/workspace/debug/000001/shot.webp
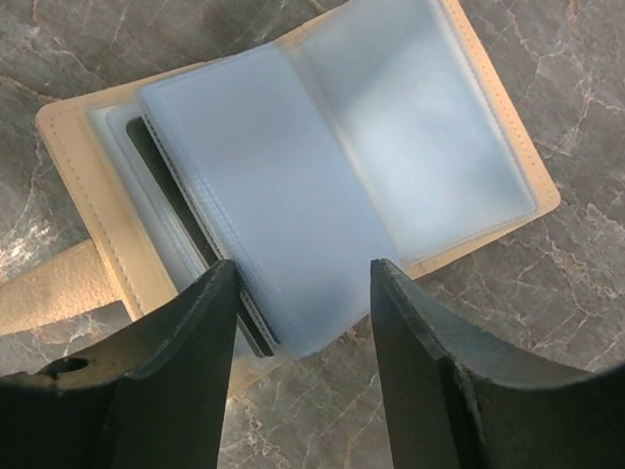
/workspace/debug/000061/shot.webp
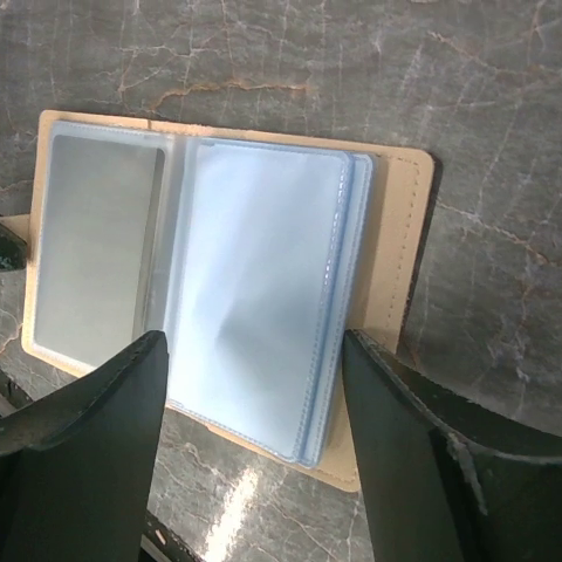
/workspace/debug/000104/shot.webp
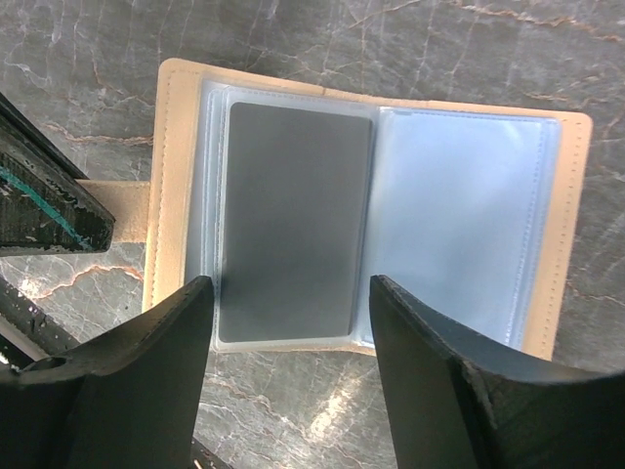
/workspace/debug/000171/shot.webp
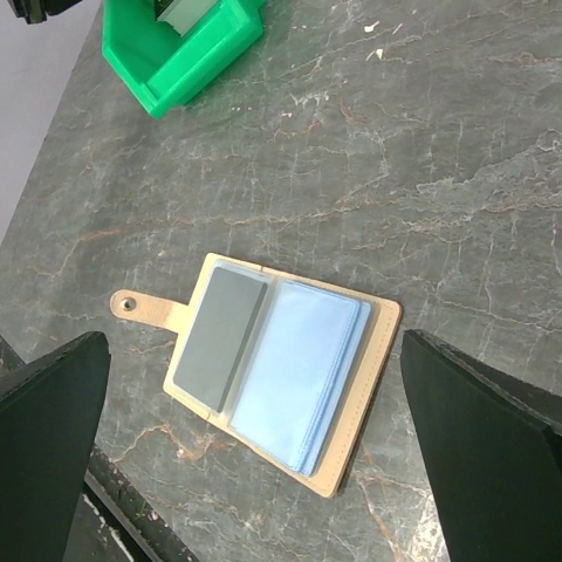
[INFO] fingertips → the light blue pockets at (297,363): 13.5 cm.
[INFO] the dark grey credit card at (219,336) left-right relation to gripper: Left.
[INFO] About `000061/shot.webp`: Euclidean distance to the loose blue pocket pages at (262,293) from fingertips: 1.8 cm.
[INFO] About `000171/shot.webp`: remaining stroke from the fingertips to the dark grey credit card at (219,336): 10.0 cm.
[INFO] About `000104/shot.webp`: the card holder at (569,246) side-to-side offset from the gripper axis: Right 10.4 cm.
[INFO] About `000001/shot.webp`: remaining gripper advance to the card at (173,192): 2.2 cm.
